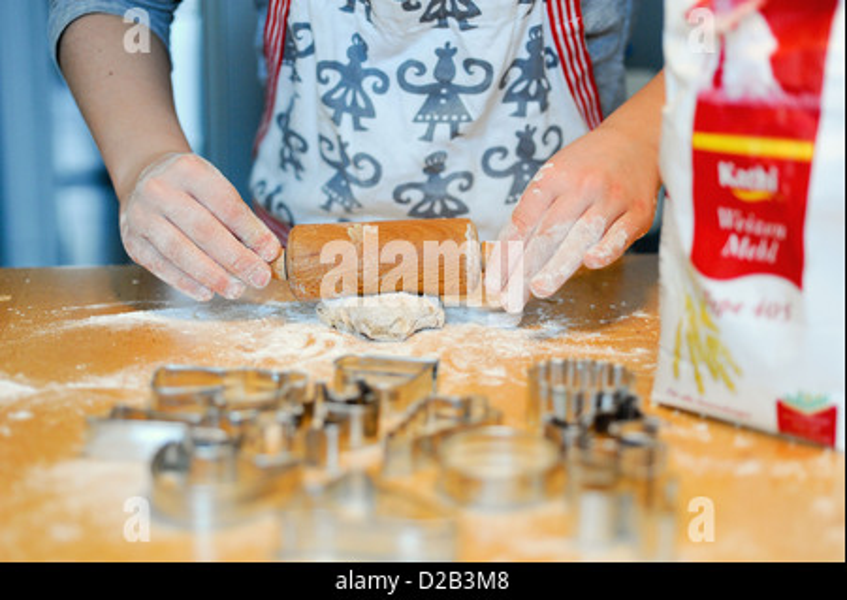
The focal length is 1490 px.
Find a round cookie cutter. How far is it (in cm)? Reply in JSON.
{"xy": [499, 467], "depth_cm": 79.5}
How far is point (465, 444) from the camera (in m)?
0.804
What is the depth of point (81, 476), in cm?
79.9
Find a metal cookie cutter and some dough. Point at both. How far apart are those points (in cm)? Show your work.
Metal cookie cutter: pixel (230, 394), depth ≈ 88.6 cm
Dough: pixel (383, 315), depth ≈ 102.6 cm
Offset across the image ≈ 9.8 cm
Depth offset = 102.6 - 88.6 = 14.0 cm
Total distance = √(offset across the image² + depth offset²) = √(9.8² + 14.0²) = 17.1 cm
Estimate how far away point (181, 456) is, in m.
0.784
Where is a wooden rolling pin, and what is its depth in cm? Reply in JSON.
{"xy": [383, 258], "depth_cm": 103.9}
